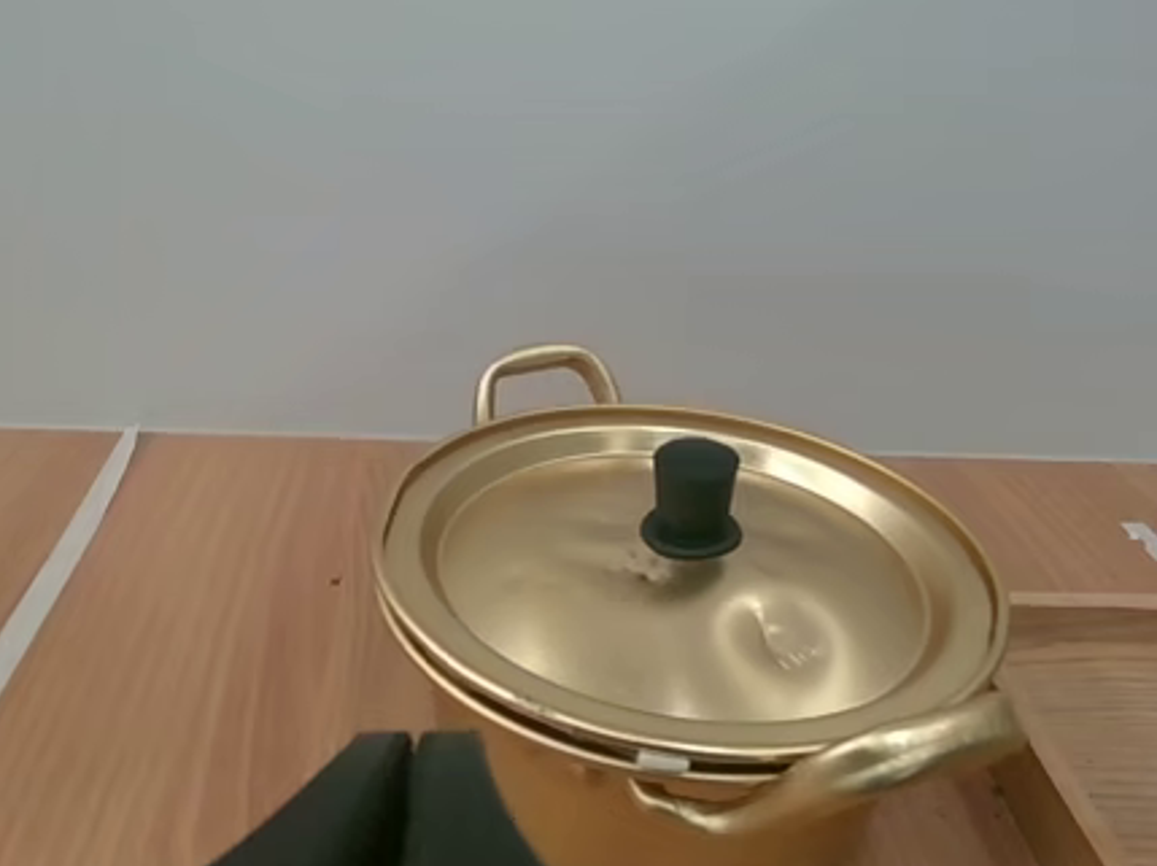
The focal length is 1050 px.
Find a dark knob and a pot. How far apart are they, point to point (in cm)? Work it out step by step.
Dark knob: at (689, 524), depth ≈ 27.7 cm
Pot: at (707, 627), depth ≈ 25.7 cm
Difference in the image plane ≈ 2.5 cm
Depth difference = 27.7 − 25.7 = 2.0 cm
Straight-line distance = √(difference in the image plane² + depth difference²) = √(2.5² + 2.0²) = 3.2 cm
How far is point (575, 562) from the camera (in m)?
0.28
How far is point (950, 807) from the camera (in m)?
0.31
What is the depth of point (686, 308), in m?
0.47
